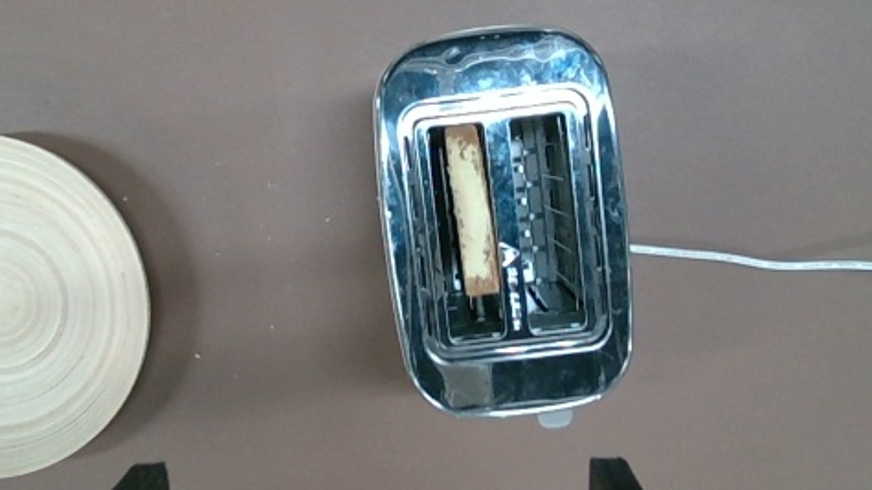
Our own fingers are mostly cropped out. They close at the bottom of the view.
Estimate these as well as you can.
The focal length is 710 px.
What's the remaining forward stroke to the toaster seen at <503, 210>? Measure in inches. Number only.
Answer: 11.6
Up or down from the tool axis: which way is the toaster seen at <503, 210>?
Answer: up
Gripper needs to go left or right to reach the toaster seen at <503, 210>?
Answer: right
